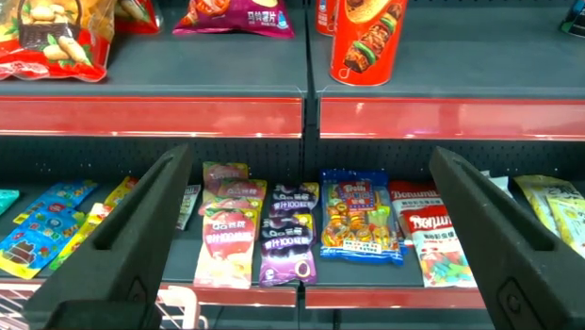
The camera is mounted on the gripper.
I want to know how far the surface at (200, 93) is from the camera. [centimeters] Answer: Approximately 30.0cm.
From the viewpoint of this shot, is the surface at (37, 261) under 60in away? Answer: Yes.
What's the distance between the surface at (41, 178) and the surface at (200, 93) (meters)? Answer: The distance is about 0.751m.
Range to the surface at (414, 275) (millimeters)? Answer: The camera is 589mm from the surface at (414, 275).
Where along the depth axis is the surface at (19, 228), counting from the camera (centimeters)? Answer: I'd say 67.1cm.
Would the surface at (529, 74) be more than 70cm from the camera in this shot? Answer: No.
